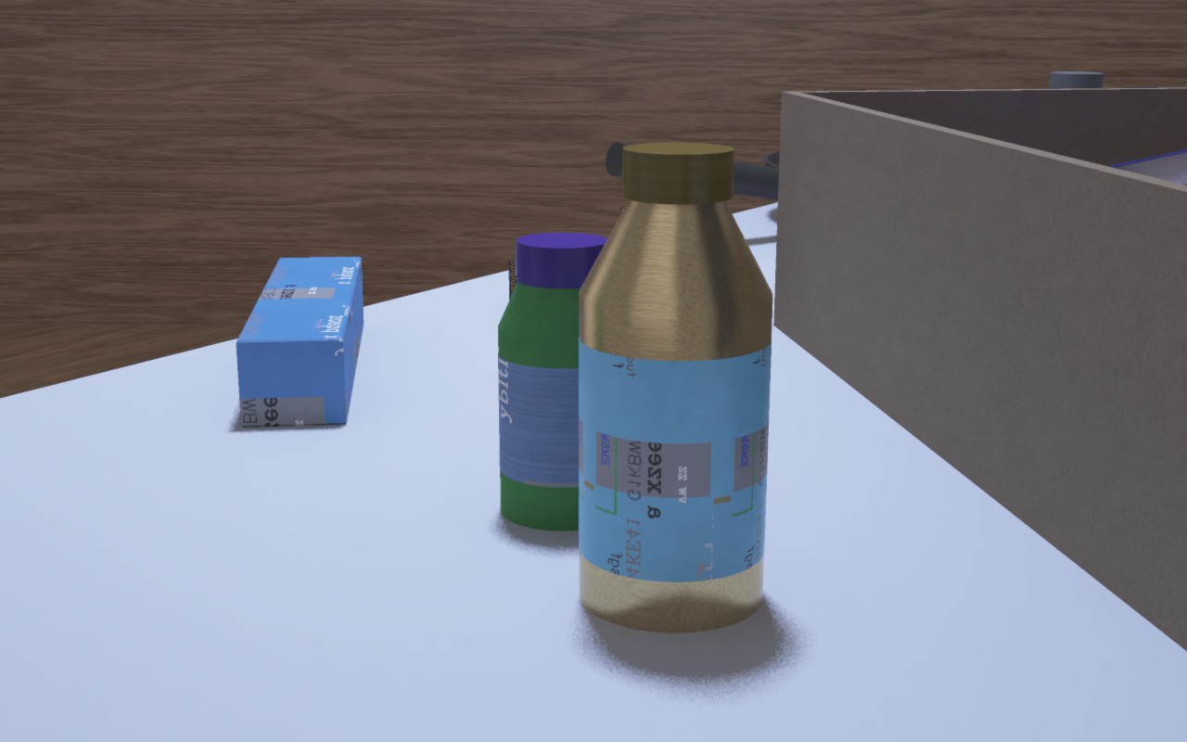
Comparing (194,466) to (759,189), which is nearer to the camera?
(194,466)

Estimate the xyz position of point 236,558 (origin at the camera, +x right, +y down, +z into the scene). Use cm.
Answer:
(-11.0, 5.8, 45.6)

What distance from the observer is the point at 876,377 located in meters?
0.62

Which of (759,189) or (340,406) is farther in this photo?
(759,189)

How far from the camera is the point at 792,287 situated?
2.403ft

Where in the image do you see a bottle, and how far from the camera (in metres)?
[542,380], 0.467 metres

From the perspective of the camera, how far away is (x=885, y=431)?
587mm

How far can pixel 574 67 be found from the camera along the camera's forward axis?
4.16 m

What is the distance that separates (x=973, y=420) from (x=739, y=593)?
0.16m

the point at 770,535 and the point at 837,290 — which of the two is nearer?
the point at 770,535

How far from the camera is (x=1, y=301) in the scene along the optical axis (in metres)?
4.41

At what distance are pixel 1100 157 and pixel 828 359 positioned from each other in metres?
0.21

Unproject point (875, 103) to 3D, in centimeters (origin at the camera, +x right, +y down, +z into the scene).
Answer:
(14.2, -13.4, 73.9)

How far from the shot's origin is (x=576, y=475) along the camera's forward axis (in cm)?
47.5

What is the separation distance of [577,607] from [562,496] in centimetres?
6.1

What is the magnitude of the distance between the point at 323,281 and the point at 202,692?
0.35 meters

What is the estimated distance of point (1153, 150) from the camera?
0.77 metres

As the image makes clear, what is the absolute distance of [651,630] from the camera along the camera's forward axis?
1.330 ft
